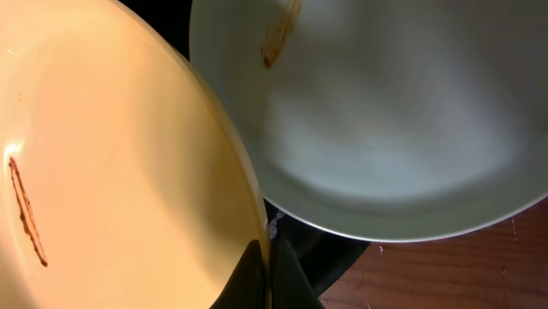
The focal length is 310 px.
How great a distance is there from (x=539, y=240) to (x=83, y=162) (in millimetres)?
256

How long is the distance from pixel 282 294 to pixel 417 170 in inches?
4.70

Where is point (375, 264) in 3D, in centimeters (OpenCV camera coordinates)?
(6.3, 6.8, 18.9)

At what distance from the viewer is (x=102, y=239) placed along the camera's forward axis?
0.432 ft

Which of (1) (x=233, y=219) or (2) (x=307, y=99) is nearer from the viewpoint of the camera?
(1) (x=233, y=219)

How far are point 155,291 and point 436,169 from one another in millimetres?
143

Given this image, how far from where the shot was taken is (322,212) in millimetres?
157

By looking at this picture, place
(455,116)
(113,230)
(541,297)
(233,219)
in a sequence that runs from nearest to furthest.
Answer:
(233,219)
(113,230)
(455,116)
(541,297)

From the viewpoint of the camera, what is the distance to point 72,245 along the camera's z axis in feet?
0.454

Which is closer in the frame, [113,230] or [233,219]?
[233,219]

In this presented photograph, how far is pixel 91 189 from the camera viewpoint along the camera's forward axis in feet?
0.423

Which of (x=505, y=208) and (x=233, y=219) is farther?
(x=505, y=208)

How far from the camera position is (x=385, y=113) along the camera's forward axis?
0.545ft

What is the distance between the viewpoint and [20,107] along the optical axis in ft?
0.443

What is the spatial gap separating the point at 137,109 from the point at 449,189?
144mm

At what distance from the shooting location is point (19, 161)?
0.142 metres

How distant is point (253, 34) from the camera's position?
16.7cm

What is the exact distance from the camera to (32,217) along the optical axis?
14.5cm

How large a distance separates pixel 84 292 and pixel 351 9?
0.195m

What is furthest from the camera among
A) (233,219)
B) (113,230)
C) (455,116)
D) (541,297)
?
(541,297)

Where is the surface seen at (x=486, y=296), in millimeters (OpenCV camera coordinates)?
(133, 89, 193)

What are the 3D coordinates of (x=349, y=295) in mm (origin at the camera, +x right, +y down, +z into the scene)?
(47, 89, 192)

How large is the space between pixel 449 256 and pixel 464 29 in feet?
0.429
